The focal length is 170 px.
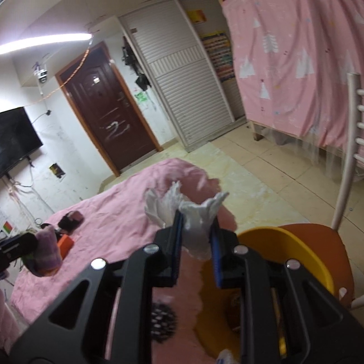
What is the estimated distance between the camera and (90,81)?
6.580ft

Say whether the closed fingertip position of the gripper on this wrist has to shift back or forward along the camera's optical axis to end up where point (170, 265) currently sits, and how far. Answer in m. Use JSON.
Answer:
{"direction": "back", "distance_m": 0.053}

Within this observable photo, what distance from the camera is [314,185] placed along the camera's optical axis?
93.8cm

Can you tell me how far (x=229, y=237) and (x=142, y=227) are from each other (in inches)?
6.72

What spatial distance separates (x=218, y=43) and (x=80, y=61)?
2.005 meters

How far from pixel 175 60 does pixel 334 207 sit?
2.065 metres

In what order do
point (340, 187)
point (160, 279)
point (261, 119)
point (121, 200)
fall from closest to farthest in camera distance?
point (160, 279) → point (121, 200) → point (340, 187) → point (261, 119)

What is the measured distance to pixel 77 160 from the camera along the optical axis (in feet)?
7.430

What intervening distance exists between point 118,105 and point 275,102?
2134 millimetres

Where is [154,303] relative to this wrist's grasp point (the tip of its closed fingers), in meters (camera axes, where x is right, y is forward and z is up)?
(-0.043, 0.019, -0.097)

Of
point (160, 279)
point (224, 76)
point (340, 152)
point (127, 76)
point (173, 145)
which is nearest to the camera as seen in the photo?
point (160, 279)

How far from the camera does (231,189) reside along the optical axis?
1.345 m

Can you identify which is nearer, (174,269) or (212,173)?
(174,269)

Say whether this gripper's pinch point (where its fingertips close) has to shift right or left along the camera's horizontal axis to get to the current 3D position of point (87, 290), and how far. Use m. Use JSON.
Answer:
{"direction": "left", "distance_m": 0.050}

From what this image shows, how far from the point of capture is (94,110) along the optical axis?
2231mm

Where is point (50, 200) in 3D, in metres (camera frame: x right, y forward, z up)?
(-1.331, 1.359, -0.189)

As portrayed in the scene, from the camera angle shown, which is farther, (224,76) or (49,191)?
(224,76)

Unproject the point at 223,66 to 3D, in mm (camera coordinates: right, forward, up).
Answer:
(508, 1795, 1468)

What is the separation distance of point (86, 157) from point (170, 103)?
1.637 m

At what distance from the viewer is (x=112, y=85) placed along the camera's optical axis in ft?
6.973

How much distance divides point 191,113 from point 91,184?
178.4 cm

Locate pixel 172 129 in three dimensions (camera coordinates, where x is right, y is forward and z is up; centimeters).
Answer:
(-13.7, 234.4, 73.4)

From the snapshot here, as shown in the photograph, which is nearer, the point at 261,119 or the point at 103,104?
the point at 261,119

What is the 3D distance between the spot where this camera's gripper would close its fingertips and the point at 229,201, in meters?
1.181

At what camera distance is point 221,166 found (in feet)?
5.405

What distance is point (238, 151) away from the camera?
1726 mm

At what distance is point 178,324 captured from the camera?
0.143 m
